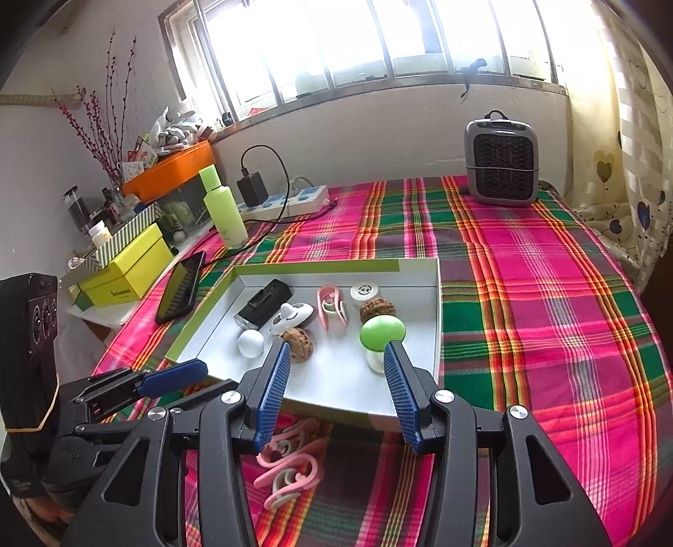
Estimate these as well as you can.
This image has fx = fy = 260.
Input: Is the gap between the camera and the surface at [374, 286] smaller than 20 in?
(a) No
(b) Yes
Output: (b) Yes
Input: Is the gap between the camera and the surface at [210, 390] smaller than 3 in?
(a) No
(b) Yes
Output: (a) No
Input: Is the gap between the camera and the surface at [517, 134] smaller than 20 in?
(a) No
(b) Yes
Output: (b) Yes
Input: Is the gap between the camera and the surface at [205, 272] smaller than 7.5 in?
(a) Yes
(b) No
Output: (b) No
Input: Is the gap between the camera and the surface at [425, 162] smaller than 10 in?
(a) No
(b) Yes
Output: (a) No
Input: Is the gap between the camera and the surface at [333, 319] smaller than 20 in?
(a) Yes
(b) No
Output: (a) Yes
